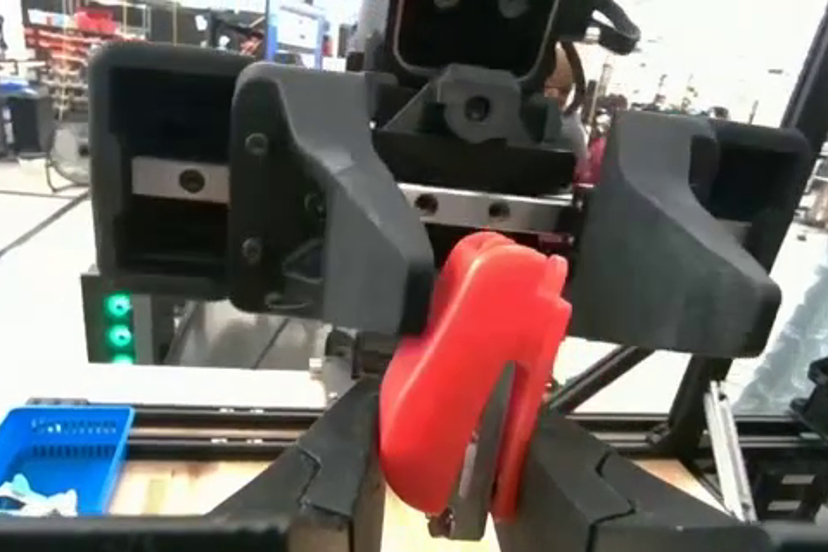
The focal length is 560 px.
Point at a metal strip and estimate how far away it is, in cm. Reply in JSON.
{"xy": [469, 471], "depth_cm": 7.9}
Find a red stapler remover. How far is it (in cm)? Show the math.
Location: (479, 374)
Opposite edges: (428, 514), (507, 239)
Span in pixels = √((507 − 428)² + (514 − 239)²) = 286 px
Physical span ≈ 4.0 cm
Distance = focal length × physical span / span in pixels = 560 × 4.0 / 286 = 7.8 cm
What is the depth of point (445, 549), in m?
0.514
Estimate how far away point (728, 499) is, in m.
0.614
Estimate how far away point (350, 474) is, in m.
0.069
